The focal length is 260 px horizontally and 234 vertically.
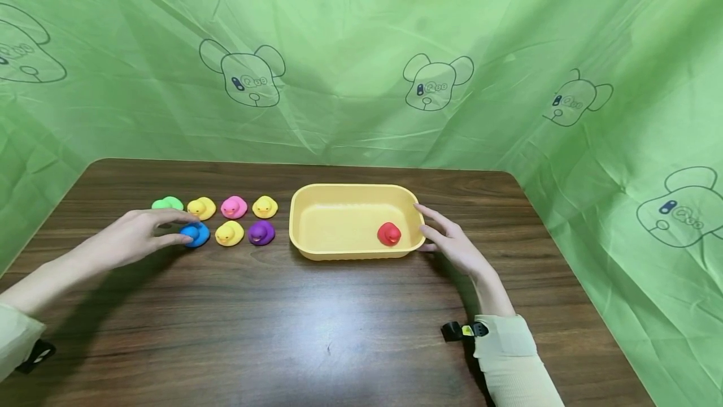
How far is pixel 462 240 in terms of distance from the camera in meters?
0.443

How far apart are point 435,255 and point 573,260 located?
0.989ft

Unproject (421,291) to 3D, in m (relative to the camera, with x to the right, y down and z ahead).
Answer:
(0.104, 0.177, 0.472)

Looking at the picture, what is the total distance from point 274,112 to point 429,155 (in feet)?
1.194

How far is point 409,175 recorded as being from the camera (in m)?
0.670

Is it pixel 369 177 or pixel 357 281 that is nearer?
pixel 357 281

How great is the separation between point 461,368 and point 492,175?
52.0 cm

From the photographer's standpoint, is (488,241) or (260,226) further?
(488,241)

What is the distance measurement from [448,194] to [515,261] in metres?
0.210

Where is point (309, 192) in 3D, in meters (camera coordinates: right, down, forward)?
(-0.106, -0.022, 0.518)

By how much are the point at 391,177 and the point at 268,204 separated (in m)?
0.298

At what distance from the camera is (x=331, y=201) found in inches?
20.71

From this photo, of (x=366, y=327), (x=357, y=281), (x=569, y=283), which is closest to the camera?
(x=366, y=327)

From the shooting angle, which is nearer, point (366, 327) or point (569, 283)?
point (366, 327)

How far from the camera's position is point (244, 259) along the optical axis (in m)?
0.467

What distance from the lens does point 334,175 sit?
0.624 metres

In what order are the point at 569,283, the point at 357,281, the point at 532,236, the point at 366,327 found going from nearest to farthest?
the point at 366,327 → the point at 357,281 → the point at 569,283 → the point at 532,236

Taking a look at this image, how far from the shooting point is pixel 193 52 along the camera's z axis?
386 millimetres

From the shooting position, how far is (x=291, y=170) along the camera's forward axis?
617mm

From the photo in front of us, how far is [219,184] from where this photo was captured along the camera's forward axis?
0.559m

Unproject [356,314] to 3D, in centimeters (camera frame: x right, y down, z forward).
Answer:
(-1.1, 20.4, 43.3)

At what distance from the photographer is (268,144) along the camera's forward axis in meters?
0.564

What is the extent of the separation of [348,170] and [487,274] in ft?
1.298
